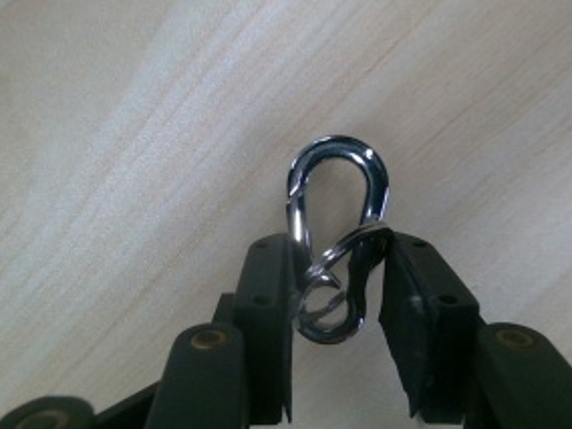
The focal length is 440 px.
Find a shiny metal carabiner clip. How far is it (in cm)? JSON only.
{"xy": [363, 244], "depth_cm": 9.8}
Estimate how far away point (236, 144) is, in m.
0.116
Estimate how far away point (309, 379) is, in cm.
13.3
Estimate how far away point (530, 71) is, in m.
0.118
